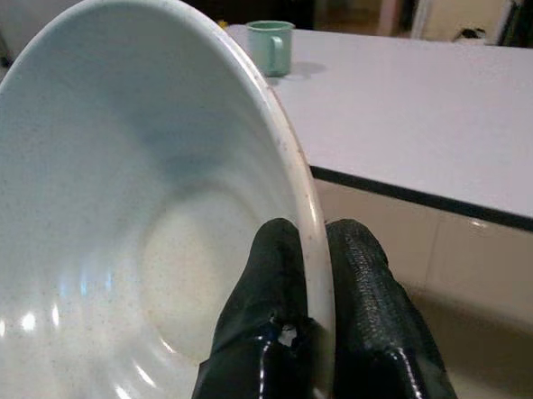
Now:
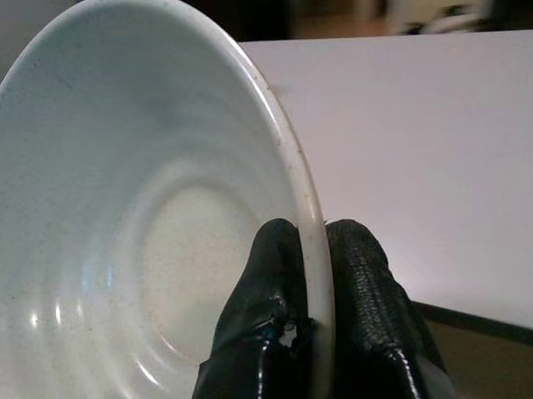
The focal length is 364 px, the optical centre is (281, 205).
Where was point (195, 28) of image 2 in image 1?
on the gripper
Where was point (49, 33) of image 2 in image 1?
on the gripper
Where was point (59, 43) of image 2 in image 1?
on the gripper
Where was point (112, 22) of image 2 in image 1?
on the gripper
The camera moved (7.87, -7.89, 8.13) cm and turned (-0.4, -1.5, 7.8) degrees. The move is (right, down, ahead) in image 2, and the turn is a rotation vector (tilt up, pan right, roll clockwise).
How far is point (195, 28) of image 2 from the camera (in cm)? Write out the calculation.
Same point in image 1: it moves with the camera, so can't triangulate
Depth by eye ≈ 8.1 cm
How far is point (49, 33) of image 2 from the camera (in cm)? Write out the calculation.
Same point in image 1: it moves with the camera, so can't triangulate
Depth by eye ≈ 10.9 cm
